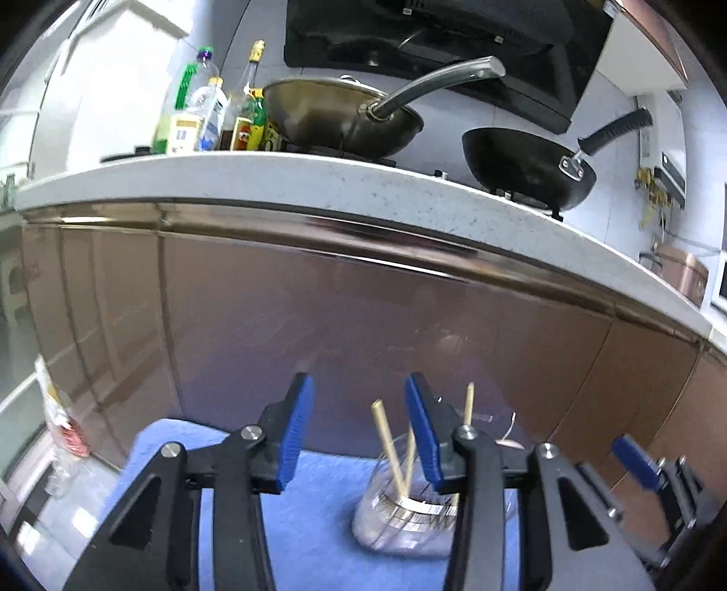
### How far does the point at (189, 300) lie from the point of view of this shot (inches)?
10.2 inches.

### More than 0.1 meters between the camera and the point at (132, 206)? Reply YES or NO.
YES.

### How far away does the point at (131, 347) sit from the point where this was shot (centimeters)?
28.9 centimeters.

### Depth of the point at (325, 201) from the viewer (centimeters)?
21.6 centimeters.

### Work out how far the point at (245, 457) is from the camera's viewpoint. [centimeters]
6.5 centimeters.

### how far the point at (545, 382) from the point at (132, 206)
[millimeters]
541 millimeters.

